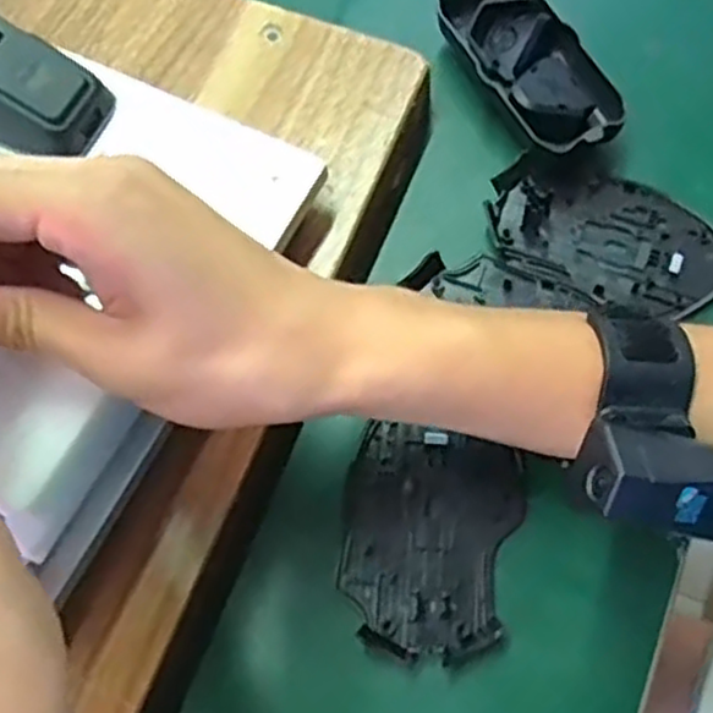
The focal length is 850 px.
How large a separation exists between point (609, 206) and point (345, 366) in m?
0.206

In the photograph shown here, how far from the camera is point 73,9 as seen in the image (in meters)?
0.446

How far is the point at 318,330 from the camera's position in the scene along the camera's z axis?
10.53 inches

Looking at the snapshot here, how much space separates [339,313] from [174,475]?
0.388 feet

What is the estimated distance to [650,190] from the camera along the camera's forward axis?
413 mm

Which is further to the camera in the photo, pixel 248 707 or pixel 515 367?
pixel 248 707

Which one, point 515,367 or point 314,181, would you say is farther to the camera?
point 314,181

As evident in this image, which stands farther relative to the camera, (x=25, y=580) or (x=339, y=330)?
(x=339, y=330)

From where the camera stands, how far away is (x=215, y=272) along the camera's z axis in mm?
258

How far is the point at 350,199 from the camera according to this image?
15.50 inches

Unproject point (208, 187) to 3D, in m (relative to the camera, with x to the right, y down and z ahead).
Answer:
(-0.060, -0.070, 0.375)

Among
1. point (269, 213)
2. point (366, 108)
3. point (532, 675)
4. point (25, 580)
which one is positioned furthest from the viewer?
point (366, 108)

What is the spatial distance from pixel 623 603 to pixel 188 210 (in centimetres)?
24.2

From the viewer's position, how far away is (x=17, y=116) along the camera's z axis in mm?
365

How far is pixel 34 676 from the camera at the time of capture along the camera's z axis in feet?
0.719

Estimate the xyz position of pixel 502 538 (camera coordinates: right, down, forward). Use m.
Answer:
(0.062, 0.078, 0.355)

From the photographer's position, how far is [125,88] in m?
0.392

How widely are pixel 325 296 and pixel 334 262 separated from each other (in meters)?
0.110

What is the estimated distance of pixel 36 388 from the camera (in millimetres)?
297

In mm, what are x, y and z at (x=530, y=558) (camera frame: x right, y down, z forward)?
(75, 87, 355)

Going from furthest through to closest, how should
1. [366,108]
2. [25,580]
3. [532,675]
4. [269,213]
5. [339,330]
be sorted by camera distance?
[366,108] > [269,213] > [532,675] > [339,330] > [25,580]

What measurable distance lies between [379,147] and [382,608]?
0.207m

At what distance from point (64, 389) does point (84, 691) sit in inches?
4.54
